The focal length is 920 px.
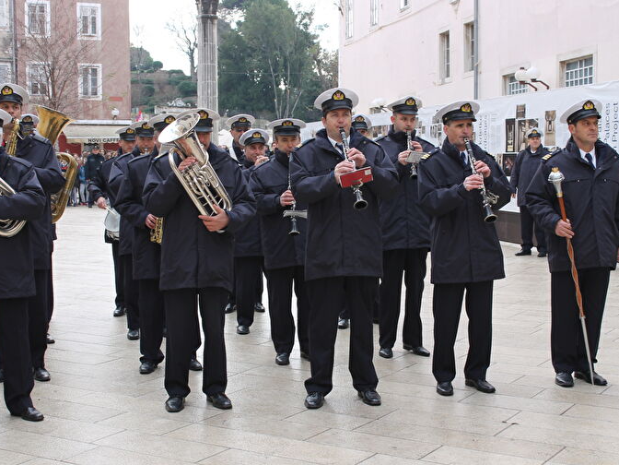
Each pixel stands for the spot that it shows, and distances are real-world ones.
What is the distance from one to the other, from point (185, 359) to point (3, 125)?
6.96 feet

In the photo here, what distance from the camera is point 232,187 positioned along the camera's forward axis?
6438mm

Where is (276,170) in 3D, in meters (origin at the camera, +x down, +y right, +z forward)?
(-0.57, -0.30, 8.35)

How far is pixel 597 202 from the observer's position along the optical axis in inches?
265

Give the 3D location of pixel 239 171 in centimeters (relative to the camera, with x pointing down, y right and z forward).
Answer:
(-44, -50, 655)

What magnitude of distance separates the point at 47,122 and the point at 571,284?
468cm

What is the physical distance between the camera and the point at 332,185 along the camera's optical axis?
19.7 ft

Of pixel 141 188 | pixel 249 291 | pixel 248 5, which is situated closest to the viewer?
pixel 141 188

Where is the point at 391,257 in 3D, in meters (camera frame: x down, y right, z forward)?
(0.23, 0.75, 8.32)

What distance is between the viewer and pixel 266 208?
8.19 metres

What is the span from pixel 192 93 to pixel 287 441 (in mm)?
62415

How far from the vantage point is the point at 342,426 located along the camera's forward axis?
5863mm

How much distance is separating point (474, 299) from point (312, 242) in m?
1.30

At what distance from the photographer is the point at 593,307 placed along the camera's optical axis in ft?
22.5

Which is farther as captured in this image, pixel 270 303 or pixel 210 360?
pixel 270 303

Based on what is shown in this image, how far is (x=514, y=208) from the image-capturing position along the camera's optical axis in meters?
16.4

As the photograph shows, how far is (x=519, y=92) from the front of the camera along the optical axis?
22254 millimetres

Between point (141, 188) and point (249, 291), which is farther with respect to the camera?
point (249, 291)

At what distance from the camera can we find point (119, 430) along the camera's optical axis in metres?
5.83

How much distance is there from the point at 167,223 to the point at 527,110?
10.3 m

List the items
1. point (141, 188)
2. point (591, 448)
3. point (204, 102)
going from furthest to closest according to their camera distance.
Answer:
point (204, 102) → point (141, 188) → point (591, 448)

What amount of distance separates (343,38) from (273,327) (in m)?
28.6

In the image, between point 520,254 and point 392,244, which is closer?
point 392,244
